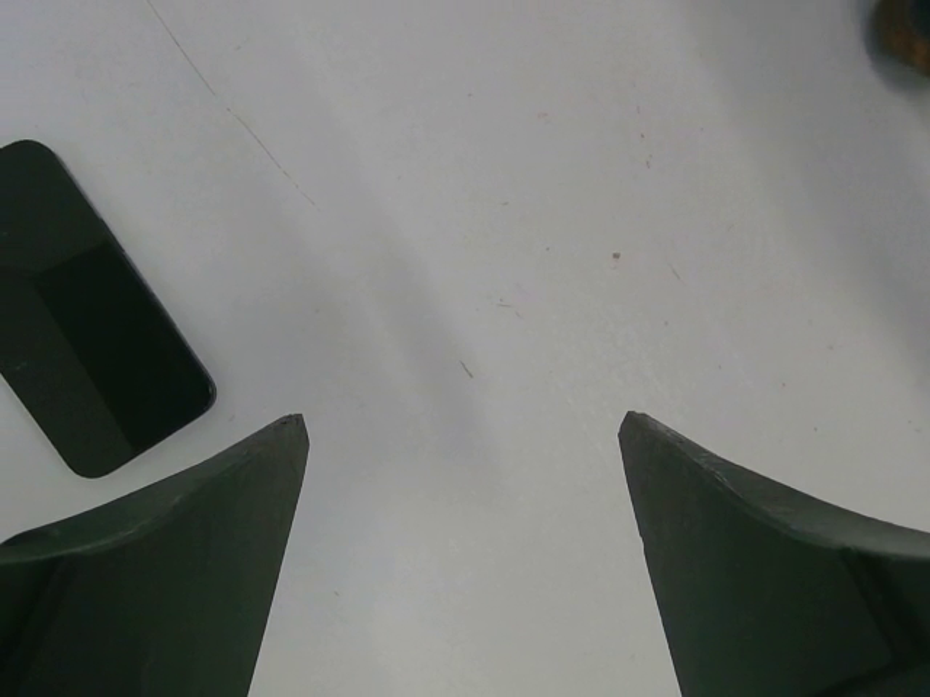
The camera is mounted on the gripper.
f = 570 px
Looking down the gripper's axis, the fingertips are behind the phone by 0.079 metres.
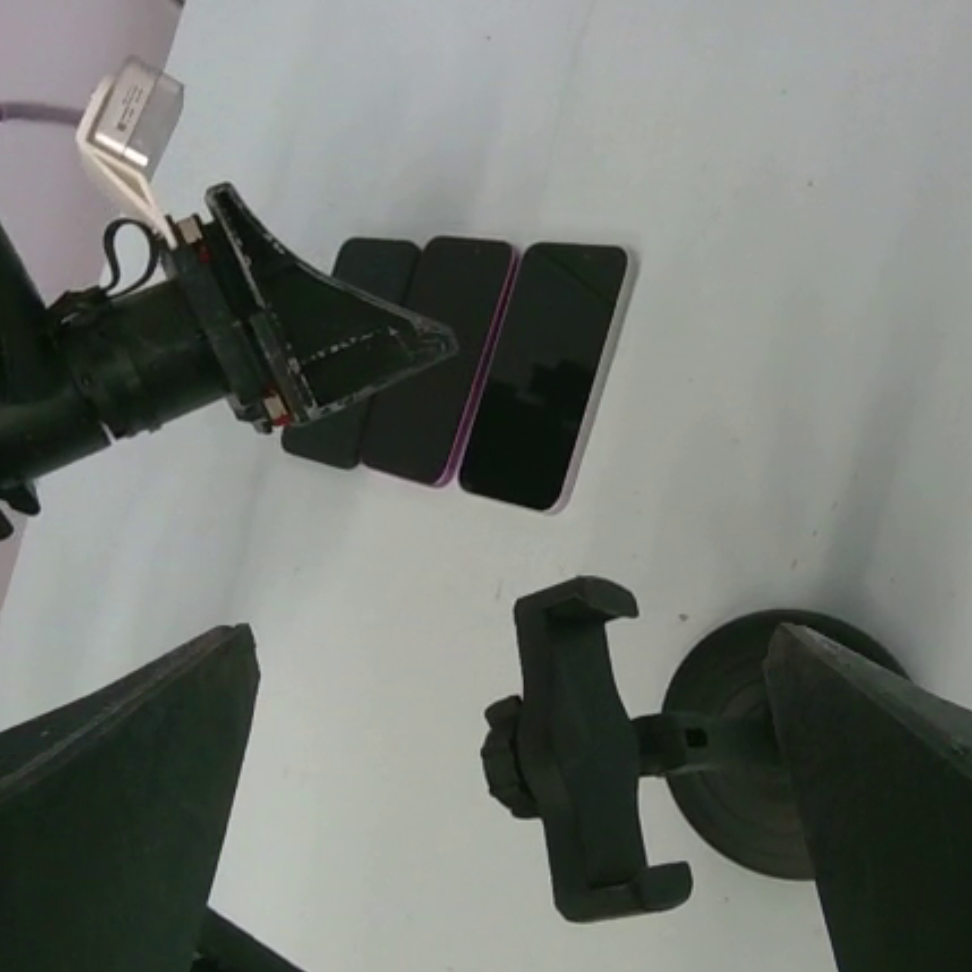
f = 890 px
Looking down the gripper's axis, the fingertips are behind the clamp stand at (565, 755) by 0.012 metres.
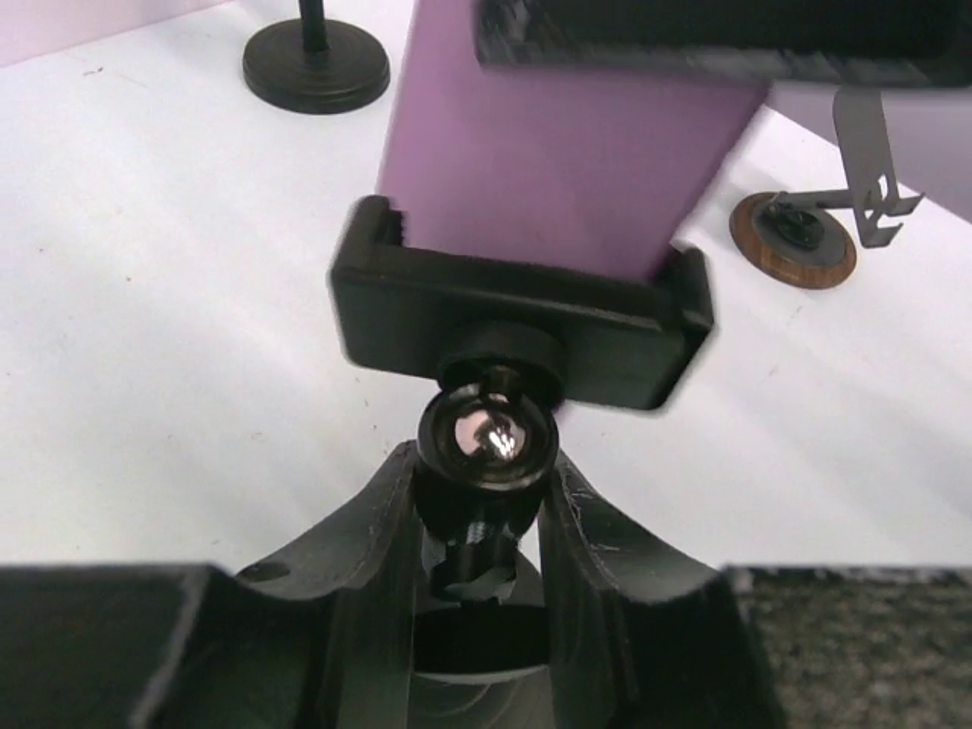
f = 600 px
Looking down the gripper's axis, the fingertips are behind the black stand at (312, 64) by 0.392 metres.
